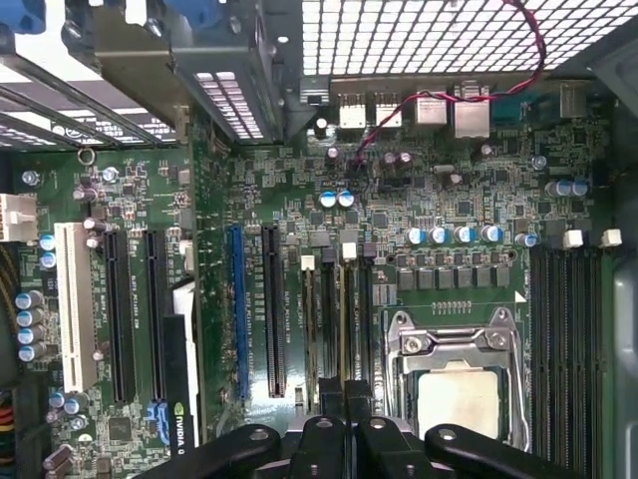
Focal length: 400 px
1. Depth to the ram at (342, 310), please.
21 centimeters.
2. Depth reading at the spot at pixel (545, 407)?
22 centimeters.
3. Estimate the true distance between the ram at (342, 310) and the spot at pixel (435, 130).
10 centimeters.
